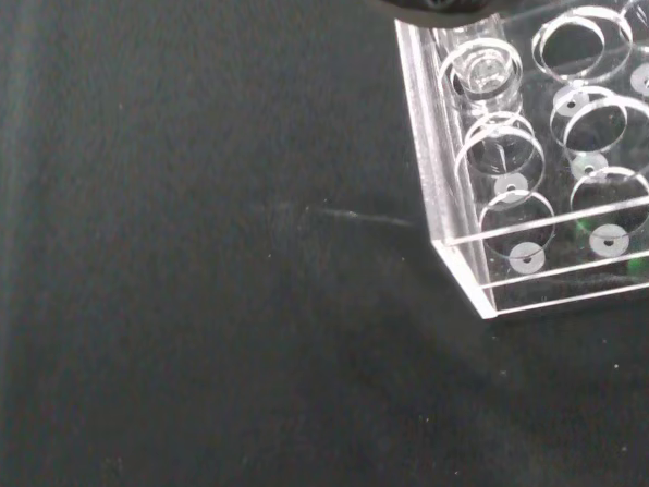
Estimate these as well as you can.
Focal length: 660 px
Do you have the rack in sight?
Yes.
